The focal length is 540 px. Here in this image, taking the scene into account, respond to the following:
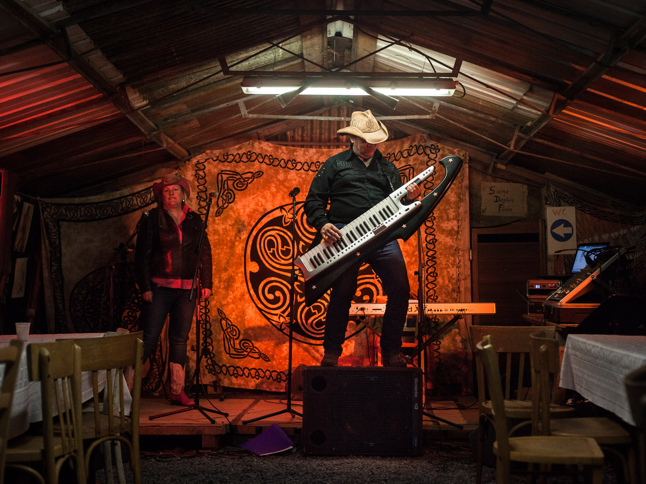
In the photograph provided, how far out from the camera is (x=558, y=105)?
390cm

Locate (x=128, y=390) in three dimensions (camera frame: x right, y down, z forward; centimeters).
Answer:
(-118, 90, 334)

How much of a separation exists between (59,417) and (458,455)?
2680 millimetres

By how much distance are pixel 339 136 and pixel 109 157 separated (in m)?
2.44

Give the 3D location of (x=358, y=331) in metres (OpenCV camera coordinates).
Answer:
(0.35, 0.87, 5.29)

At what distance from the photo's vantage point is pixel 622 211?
18.0 feet

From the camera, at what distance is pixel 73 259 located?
5881mm

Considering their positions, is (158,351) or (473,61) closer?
(473,61)

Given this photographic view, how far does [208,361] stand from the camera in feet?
18.9

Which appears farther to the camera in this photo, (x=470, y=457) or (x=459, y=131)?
(x=459, y=131)

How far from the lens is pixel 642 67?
10.1 ft

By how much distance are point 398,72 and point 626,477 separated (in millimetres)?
3012

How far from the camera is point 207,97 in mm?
4960

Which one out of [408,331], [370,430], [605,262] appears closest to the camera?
[370,430]

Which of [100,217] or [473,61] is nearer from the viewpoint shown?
[473,61]

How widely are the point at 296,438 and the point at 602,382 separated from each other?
2.44 m

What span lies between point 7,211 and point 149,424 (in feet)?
6.11

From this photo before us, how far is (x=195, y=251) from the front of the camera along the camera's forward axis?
517cm

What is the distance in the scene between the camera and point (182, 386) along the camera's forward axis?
4.88 metres

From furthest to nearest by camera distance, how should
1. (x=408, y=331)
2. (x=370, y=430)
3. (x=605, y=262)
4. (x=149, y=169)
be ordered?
(x=149, y=169) → (x=408, y=331) → (x=605, y=262) → (x=370, y=430)

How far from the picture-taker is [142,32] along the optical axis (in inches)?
139

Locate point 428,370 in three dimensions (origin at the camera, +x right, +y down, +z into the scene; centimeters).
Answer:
(109, 133, 560)

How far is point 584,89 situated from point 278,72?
2.16m
